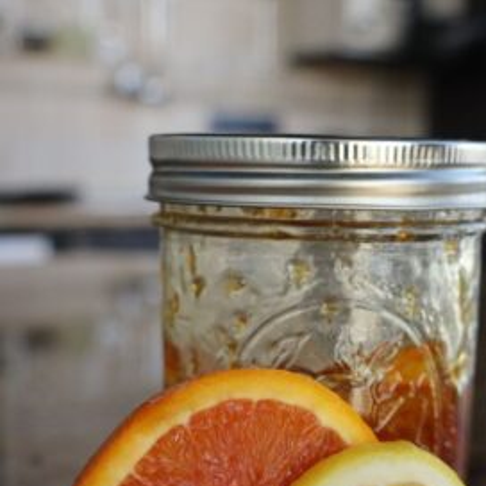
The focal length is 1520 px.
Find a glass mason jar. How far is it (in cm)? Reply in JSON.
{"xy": [329, 270], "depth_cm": 32.4}
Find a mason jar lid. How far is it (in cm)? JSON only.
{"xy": [320, 170], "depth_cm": 31.0}
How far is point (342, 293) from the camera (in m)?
0.324
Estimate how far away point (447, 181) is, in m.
0.325
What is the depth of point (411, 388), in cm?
33.1
